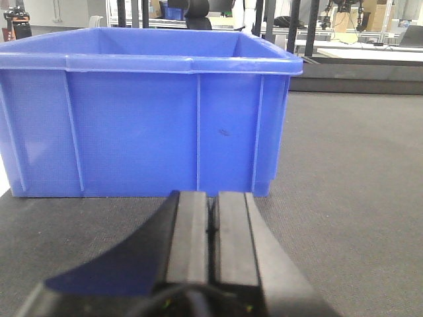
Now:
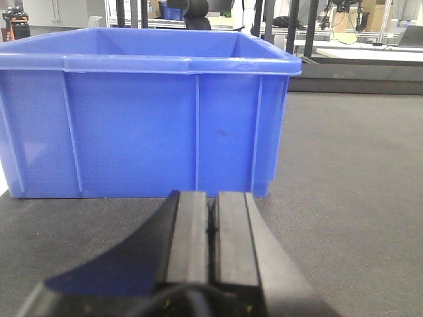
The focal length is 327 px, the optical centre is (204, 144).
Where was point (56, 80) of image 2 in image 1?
[58, 80]
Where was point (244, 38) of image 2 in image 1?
[245, 38]
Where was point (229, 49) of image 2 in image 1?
[230, 48]
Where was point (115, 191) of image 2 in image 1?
[116, 190]
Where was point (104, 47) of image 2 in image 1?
[105, 46]
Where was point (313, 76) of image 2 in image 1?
[314, 76]
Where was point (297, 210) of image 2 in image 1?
[298, 209]
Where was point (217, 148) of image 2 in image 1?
[218, 148]
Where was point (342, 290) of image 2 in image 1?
[342, 290]
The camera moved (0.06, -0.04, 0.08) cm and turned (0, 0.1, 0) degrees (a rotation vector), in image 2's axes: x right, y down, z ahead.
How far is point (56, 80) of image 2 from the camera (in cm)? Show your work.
Same point in image 1: (58, 80)
Lens distortion: small
Corrected for the turn = (58, 80) rotated by (0, -0.1, 0) degrees = (57, 80)
Disparity in x = 57 - 56 = 1 px, too small to triangulate
Estimated depth ~ 33.0 cm
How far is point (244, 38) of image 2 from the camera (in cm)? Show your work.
Same point in image 1: (245, 38)
Lens distortion: small
Corrected for the turn = (245, 38) rotated by (0, -0.1, 0) degrees = (244, 38)
Disparity in x = 244 - 244 = 0 px, too small to triangulate
Estimated depth ~ 63.8 cm
